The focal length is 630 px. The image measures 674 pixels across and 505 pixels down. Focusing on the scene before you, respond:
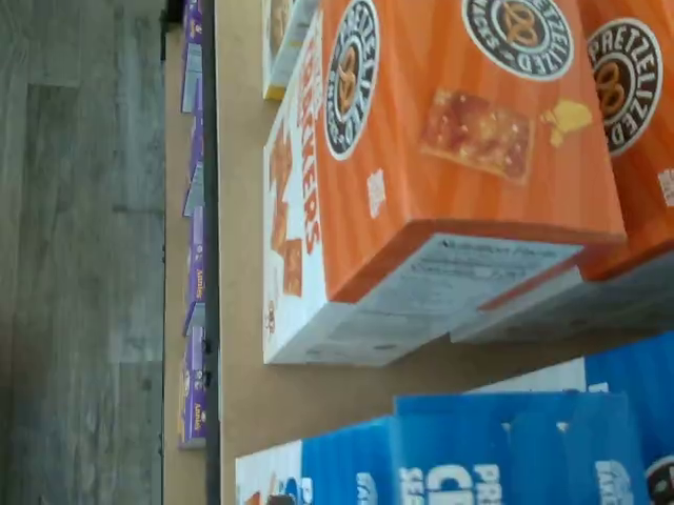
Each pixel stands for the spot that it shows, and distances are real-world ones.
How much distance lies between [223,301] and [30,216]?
0.829m

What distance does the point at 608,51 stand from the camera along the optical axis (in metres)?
0.268

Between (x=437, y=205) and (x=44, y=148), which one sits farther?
(x=44, y=148)

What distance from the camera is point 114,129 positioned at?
3.773 ft

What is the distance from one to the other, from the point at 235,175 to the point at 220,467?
0.562 ft

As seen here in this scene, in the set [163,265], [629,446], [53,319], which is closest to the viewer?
[629,446]

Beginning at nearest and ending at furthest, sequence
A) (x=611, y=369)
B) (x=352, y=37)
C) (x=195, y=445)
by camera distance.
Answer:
(x=352, y=37)
(x=611, y=369)
(x=195, y=445)

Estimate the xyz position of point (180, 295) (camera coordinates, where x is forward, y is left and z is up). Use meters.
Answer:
(1.015, 0.264, -0.050)

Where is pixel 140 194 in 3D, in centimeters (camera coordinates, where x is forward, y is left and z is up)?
(112.3, 36.2, 12.3)

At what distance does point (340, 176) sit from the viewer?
0.745 feet

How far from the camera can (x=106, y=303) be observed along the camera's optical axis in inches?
41.03

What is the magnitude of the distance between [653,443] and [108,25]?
1255 mm

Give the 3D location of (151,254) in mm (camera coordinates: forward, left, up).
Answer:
(1093, 335, 17)

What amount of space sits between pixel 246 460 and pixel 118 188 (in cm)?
91.0

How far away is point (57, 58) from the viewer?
116.6 cm

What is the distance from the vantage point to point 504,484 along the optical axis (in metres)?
0.146

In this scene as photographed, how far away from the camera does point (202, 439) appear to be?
776 mm

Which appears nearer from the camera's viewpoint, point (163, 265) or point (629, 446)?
point (629, 446)

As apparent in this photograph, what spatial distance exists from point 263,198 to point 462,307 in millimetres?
179

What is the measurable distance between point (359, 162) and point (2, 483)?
3.054 feet

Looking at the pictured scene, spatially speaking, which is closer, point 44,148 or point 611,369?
point 611,369

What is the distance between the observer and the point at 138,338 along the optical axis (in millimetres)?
1039

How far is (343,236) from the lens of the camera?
0.221 metres
